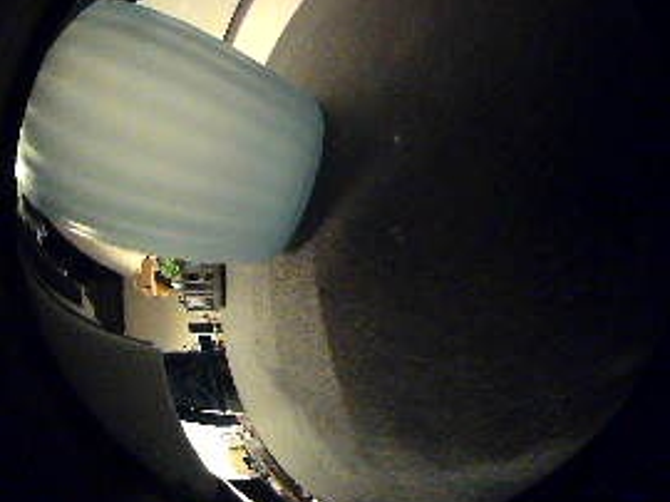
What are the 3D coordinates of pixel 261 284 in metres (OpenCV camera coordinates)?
(-0.051, 0.025, 0.133)

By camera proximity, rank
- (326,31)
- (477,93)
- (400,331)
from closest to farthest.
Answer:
(477,93) < (400,331) < (326,31)

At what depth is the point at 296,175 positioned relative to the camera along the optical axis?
7.1 centimetres

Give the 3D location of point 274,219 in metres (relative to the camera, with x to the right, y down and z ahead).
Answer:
(-0.026, -0.012, 0.077)

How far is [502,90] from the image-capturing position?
1.9 centimetres

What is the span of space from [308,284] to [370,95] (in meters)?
0.076

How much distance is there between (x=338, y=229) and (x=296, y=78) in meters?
0.135

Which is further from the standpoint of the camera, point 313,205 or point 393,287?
point 313,205

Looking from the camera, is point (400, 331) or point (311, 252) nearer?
point (400, 331)

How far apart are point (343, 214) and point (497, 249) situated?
0.149ft

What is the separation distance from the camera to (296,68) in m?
0.109

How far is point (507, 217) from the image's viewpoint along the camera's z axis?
0.98 inches

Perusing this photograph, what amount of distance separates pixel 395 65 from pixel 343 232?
59mm

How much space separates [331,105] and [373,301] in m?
0.081

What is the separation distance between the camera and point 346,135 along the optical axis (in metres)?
0.060

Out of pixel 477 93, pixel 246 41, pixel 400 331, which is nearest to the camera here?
pixel 477 93

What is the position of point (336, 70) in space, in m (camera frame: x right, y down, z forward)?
(-0.001, -0.086, 0.064)

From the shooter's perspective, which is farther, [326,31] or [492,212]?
[326,31]

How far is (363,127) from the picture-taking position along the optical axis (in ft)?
0.172

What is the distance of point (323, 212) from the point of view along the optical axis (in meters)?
0.071

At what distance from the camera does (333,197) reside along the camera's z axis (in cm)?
6.6

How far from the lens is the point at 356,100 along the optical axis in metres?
0.055

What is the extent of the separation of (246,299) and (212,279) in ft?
0.770
